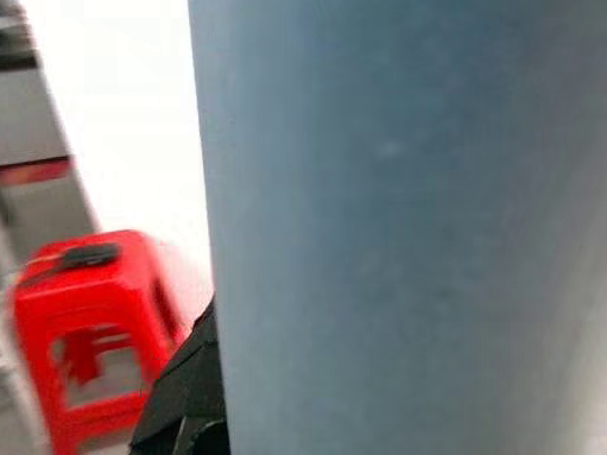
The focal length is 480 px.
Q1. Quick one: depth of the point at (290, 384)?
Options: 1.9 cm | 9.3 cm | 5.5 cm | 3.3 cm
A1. 5.5 cm

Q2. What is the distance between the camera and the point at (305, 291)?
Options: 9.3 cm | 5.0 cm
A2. 5.0 cm

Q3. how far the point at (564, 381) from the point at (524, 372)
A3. 0.4 cm.

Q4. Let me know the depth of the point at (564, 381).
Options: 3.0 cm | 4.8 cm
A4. 4.8 cm

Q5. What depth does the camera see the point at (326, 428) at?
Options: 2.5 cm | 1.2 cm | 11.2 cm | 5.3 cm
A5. 5.3 cm

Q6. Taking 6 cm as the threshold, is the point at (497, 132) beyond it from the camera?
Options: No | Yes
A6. No

